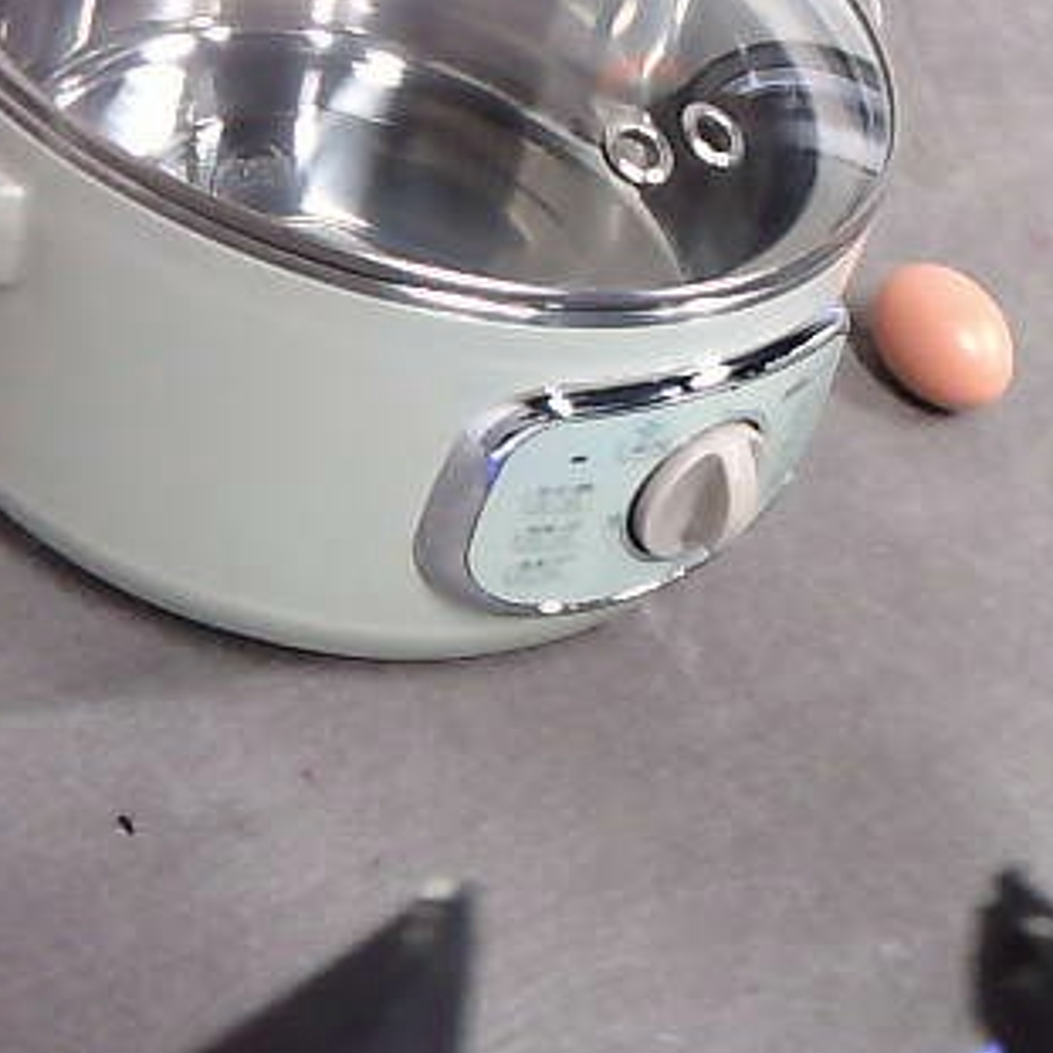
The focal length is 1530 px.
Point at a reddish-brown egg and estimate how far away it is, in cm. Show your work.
Position in the image: (942, 333)
Edge pixels: (871, 336), (1010, 336)
Size in pixels = 1010 - 871 = 139 px
Actual size ~ 4.9 cm
Distance from the camera = focal length * actual size / size in pixels = 1530 * 4.9 / 139 = 53.9 cm
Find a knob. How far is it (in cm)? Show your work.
Position in the image: (699, 499)
Edge pixels: (638, 546), (759, 449)
Size in pixels = sqrt((759 - 638)**2 + (546 - 449)**2) = 155 px
Actual size ~ 3.6 cm
Distance from the camera = focal length * actual size / size in pixels = 1530 * 3.6 / 155 = 35.5 cm
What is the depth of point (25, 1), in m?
0.337
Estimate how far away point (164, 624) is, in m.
0.387
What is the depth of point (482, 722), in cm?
40.3
